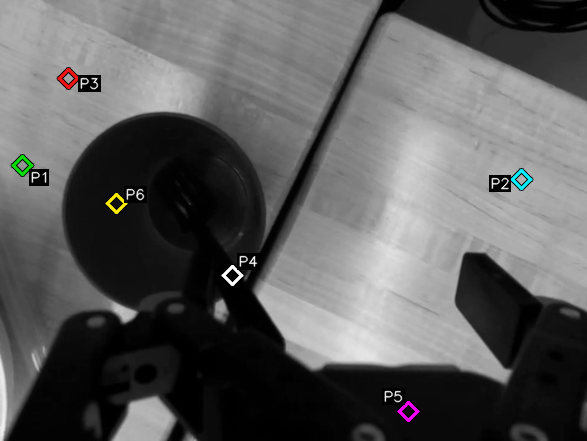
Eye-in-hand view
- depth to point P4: 18 cm.
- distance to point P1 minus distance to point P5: 18 cm.
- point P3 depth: 26 cm.
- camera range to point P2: 28 cm.
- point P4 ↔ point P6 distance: 8 cm.
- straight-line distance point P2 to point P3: 28 cm.
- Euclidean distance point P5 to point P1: 27 cm.
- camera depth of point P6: 22 cm.
